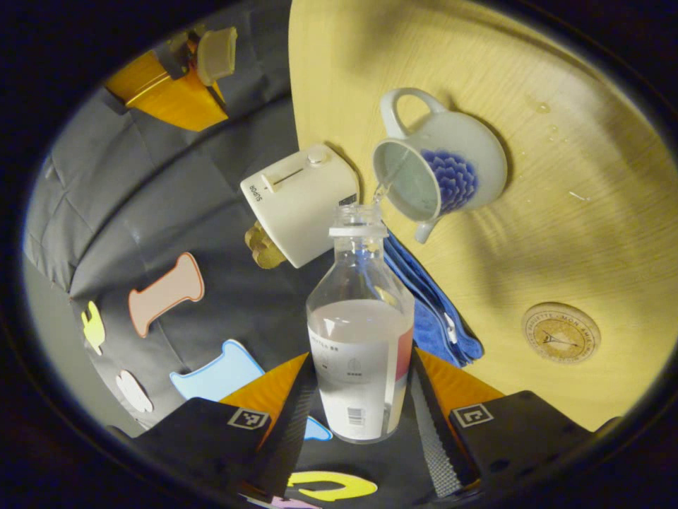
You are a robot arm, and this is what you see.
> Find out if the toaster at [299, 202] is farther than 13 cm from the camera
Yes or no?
Yes.
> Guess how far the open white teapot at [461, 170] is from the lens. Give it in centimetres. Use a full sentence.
The open white teapot at [461, 170] is at a depth of 10.9 cm.
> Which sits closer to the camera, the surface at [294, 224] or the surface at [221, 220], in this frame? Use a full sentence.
Of the surface at [294, 224] and the surface at [221, 220], the one in front from the camera's view is the surface at [294, 224].
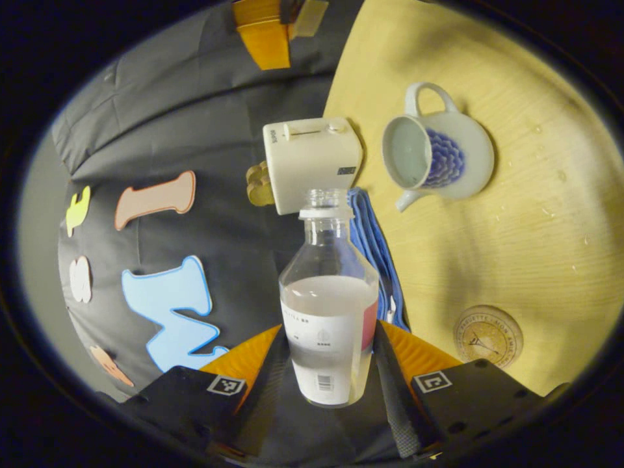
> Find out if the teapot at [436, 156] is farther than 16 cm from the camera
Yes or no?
No.
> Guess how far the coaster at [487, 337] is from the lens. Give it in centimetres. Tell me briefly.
The coaster at [487, 337] is at a depth of 12.2 cm.
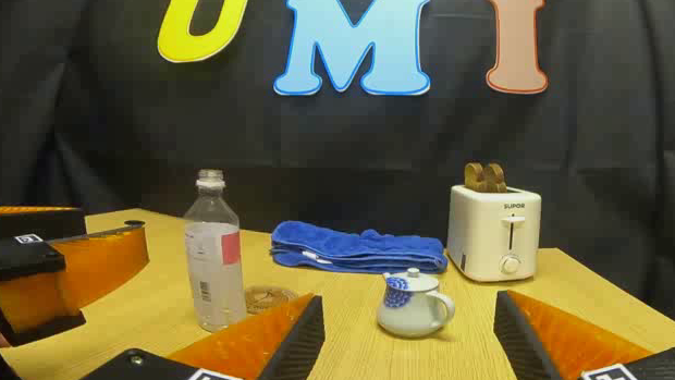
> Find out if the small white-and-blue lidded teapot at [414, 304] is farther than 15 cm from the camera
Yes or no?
Yes.
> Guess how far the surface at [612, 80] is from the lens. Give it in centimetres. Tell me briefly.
The surface at [612, 80] is at a depth of 57.9 cm.
